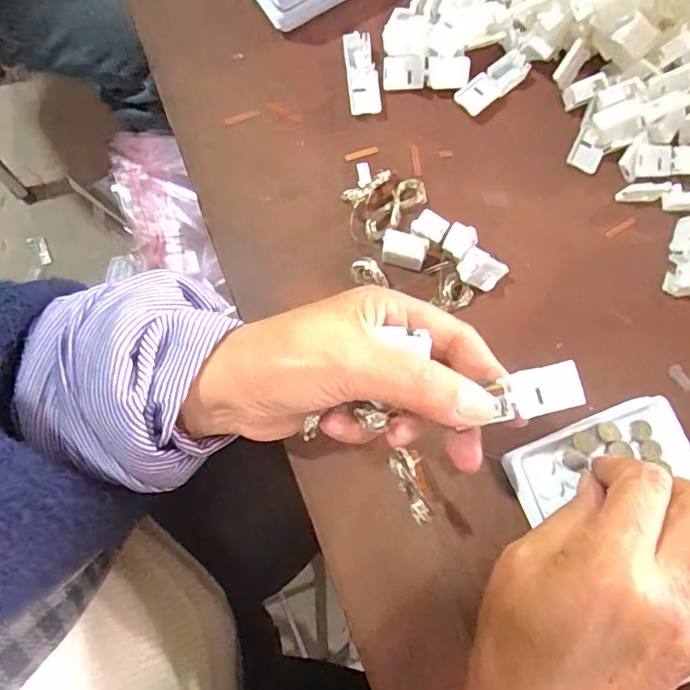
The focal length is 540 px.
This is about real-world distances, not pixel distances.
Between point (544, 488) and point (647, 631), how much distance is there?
0.093 meters

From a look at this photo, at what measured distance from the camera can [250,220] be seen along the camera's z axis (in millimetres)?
343

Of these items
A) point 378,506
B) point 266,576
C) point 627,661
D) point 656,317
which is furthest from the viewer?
point 266,576

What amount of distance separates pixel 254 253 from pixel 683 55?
0.296 meters

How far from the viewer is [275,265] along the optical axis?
1.098 ft

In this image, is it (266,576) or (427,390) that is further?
(266,576)

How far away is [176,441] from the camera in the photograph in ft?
0.860

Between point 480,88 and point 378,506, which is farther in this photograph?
point 480,88

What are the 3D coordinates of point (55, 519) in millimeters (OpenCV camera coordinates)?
(-126, 76, 237)

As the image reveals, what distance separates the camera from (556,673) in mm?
212

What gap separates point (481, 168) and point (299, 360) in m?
0.209

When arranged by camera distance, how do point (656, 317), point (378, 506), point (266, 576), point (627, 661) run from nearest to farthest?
point (627, 661) → point (378, 506) → point (656, 317) → point (266, 576)

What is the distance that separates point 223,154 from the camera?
35.2cm

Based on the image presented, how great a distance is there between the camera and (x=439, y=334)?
0.853 feet

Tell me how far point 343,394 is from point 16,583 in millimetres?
153

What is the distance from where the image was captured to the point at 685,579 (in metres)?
0.209

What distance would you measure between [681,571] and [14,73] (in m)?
1.421

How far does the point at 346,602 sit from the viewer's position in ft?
0.979

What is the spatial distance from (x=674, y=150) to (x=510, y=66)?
4.82 inches

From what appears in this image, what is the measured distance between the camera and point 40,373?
256 millimetres

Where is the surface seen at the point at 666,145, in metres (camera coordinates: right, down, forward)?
(0.212, -0.132, 0.359)

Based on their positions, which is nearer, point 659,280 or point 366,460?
point 366,460

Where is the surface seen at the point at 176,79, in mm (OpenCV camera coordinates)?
(-114, -179, 366)
